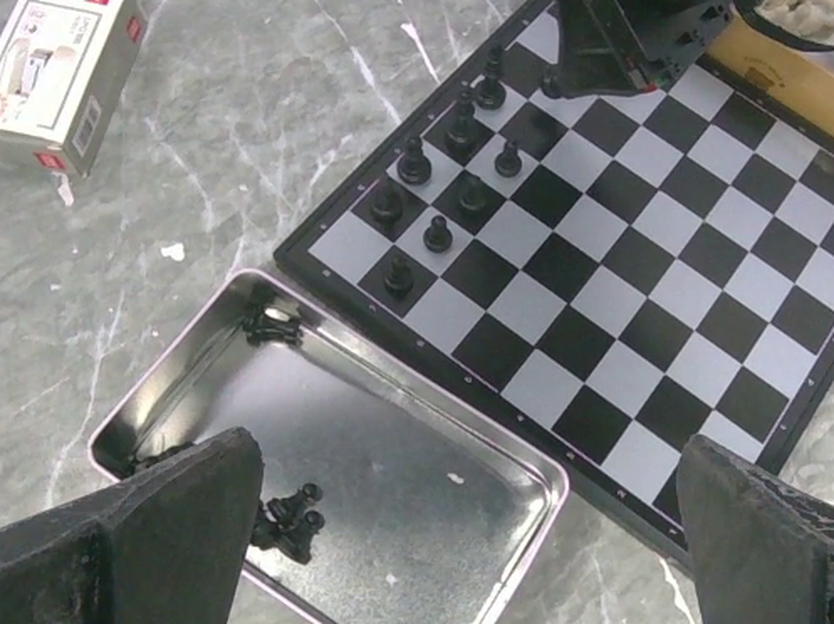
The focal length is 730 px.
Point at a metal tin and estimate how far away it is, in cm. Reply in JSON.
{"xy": [447, 494], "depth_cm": 37.0}
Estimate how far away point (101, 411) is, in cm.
36.7
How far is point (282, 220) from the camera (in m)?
0.412
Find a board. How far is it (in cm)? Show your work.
Location: (638, 306)
Edges: (422, 105), (822, 397)
Apparent size = sqrt((822 - 422)^2 + (397 - 105)^2) = 495 px
Real size: about 28.3 cm
Depth = focal length * real size / apparent size = 730 * 28.3 / 495 = 41.7 cm
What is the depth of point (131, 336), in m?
0.381
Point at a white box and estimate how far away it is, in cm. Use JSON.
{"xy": [36, 116], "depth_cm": 37.8}
